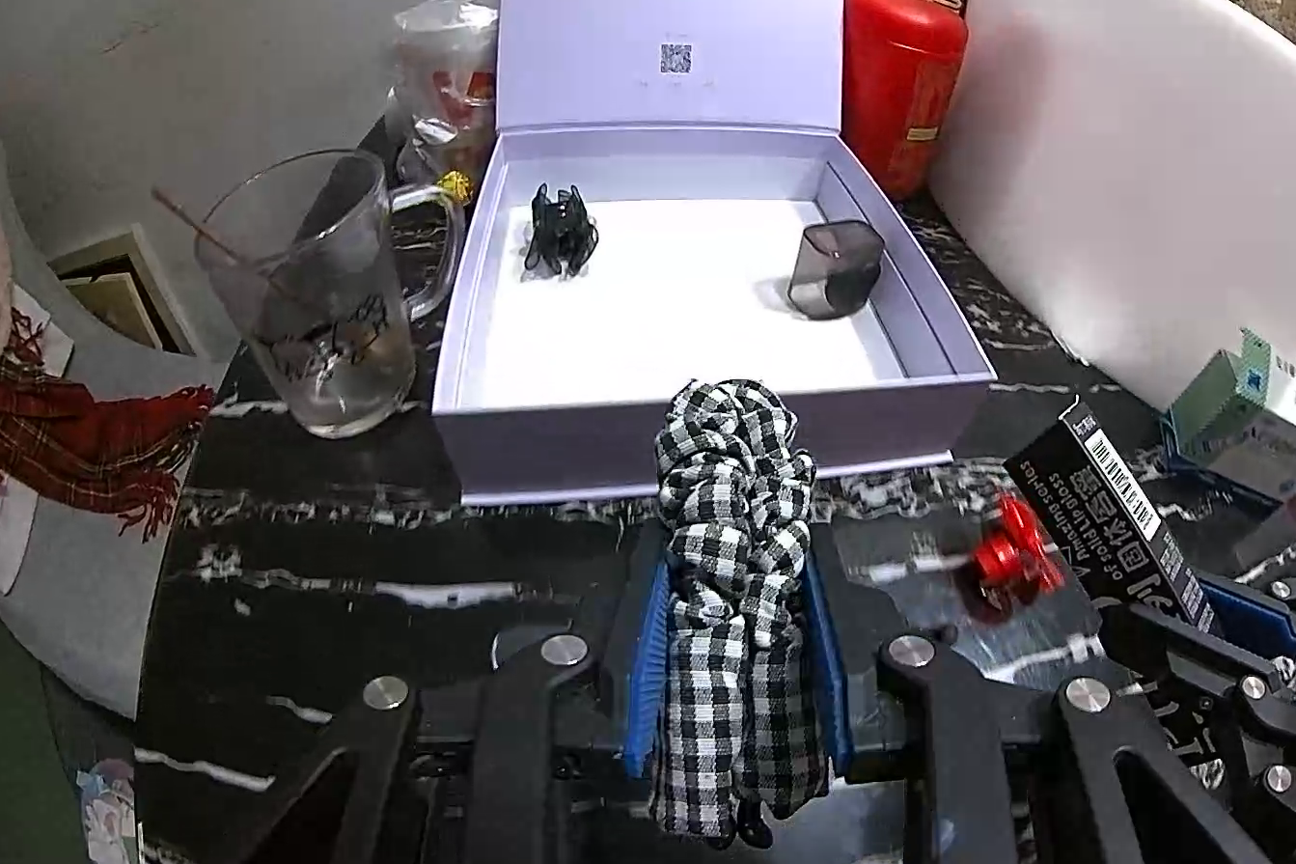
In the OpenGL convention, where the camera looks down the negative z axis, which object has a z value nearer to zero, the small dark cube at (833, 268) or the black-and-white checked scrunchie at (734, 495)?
the black-and-white checked scrunchie
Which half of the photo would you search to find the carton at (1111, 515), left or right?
right
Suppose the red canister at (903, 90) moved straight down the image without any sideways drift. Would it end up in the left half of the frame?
no
